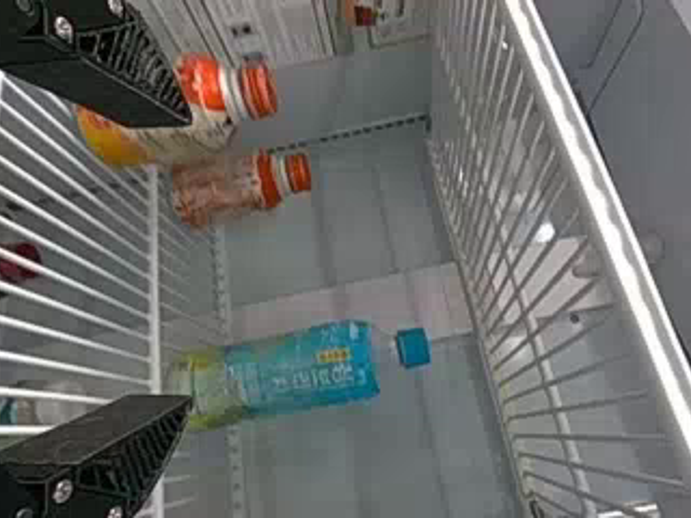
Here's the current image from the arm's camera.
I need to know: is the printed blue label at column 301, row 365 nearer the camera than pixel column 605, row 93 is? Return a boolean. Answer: true
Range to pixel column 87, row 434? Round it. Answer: ~14 cm
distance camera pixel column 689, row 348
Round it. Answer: ~46 cm
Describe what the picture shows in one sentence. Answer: A gripper's two black fingers reach toward drink bottles, some with orange caps and one with a blue cap, lying between white wire racks.
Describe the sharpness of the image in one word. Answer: Blurry
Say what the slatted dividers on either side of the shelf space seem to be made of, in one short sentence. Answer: They seem to be made of white-coated metal wire.
